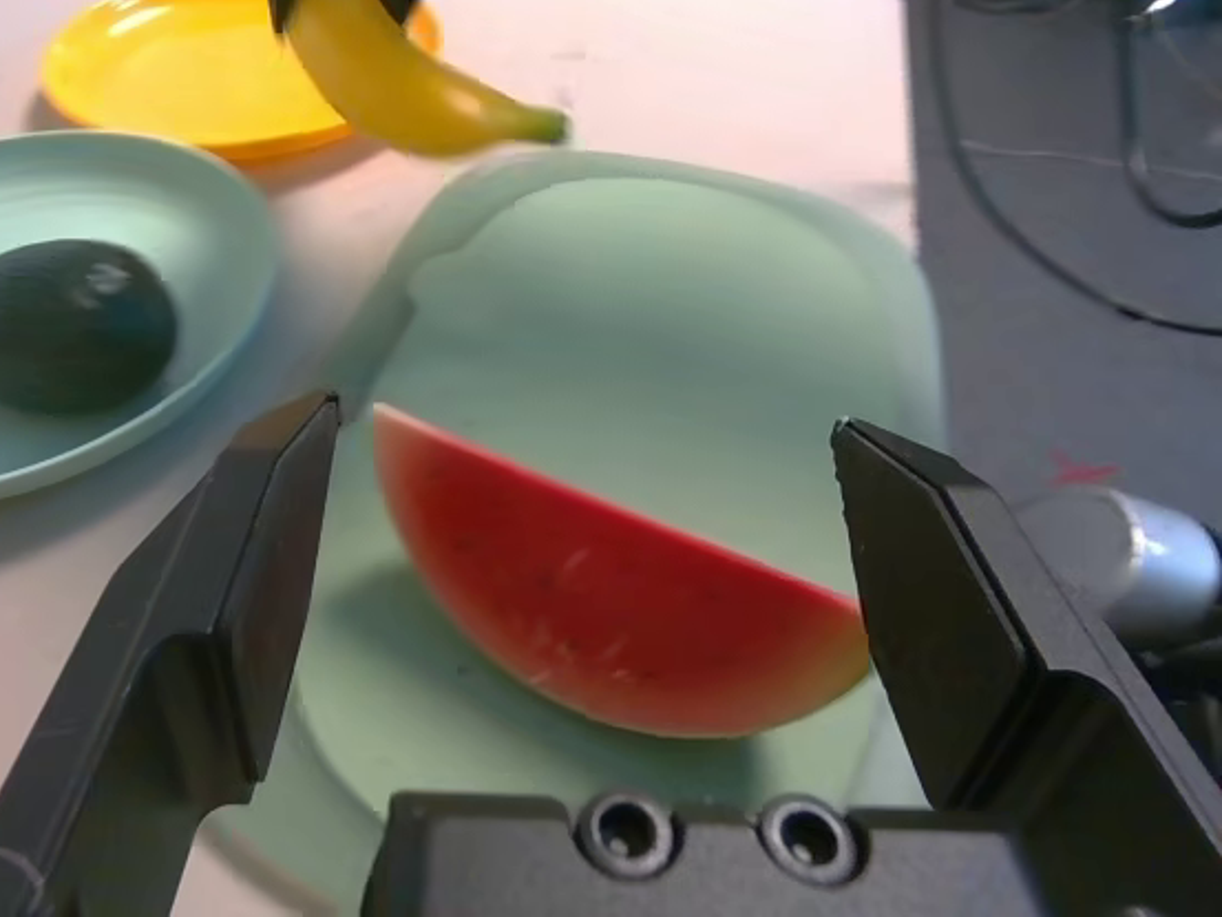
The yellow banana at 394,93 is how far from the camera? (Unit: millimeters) about 310 millimeters
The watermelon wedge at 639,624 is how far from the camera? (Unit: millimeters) about 181 millimeters
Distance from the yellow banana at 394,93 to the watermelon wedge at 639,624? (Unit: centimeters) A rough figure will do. about 21 centimeters
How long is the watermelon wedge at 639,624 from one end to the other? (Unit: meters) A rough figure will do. about 0.10 meters
